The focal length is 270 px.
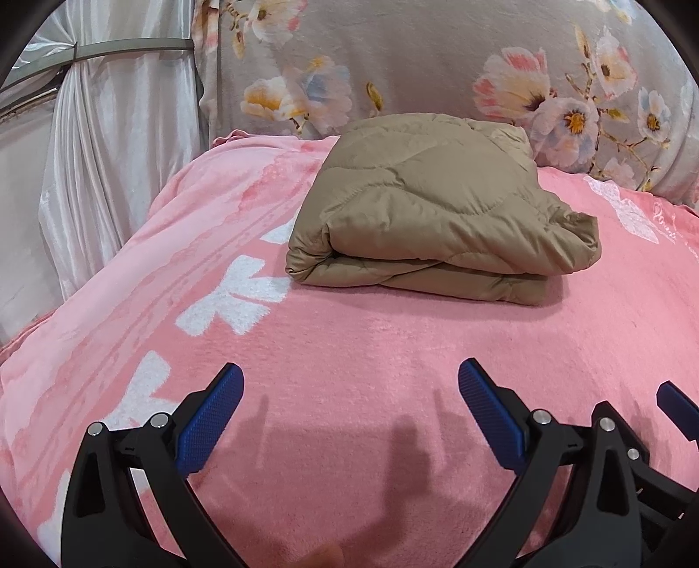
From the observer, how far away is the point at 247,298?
0.236m

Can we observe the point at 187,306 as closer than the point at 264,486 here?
No

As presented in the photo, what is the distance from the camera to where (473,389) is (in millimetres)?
96

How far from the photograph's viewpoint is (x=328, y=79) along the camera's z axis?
491 millimetres

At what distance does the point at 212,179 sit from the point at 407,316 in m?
0.460

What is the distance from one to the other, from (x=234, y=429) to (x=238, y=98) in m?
0.741

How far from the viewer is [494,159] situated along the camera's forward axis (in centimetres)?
20.0

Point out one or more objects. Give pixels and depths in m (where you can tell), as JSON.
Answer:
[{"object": "white satin curtain", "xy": [108, 153]}, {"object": "pink blanket", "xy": [350, 349], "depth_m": 0.181}, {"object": "tan quilted jacket", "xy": [437, 209], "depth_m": 0.170}]

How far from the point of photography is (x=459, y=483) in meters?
0.100

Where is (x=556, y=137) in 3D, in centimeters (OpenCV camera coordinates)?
(48.1, -33.8, 41.1)

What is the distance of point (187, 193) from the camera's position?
430 mm

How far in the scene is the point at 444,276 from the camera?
19.6 cm

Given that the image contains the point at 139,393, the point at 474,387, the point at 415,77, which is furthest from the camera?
the point at 415,77

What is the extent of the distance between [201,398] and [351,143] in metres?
0.275

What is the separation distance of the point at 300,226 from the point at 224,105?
62.4 centimetres

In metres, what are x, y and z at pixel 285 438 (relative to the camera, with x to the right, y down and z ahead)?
(-0.036, 0.089, 0.132)

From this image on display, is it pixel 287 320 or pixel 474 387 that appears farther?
pixel 287 320

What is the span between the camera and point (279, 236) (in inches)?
13.06
